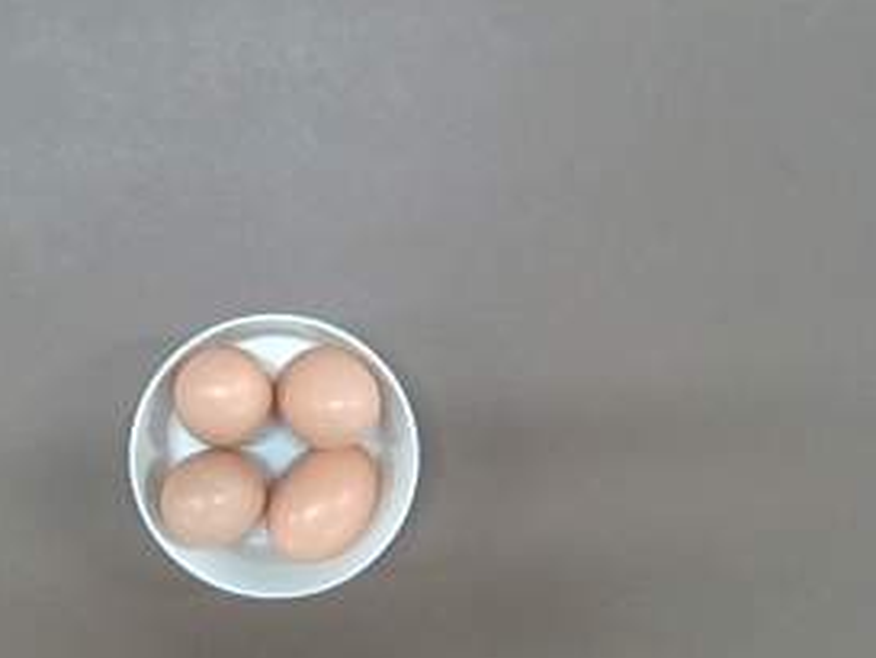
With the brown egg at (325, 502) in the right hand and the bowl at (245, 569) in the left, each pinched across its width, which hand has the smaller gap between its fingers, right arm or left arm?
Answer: right arm
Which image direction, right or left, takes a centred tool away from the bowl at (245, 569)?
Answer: right
